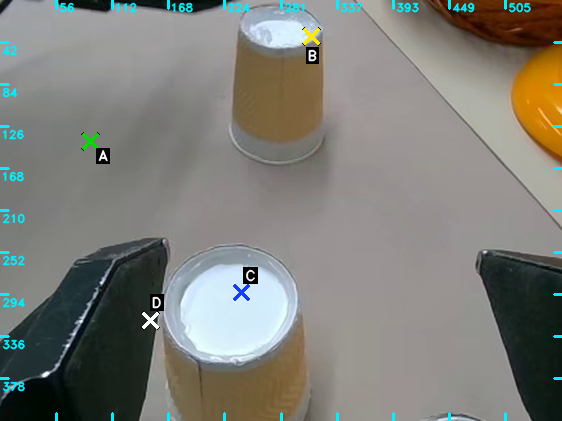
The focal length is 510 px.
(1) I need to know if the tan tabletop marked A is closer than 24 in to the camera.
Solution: yep
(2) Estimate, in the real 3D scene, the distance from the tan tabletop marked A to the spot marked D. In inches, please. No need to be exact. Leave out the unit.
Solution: 12
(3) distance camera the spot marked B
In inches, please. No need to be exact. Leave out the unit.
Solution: 12
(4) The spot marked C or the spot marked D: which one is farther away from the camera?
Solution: spot marked C
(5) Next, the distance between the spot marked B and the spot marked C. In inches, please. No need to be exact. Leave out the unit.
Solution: 7
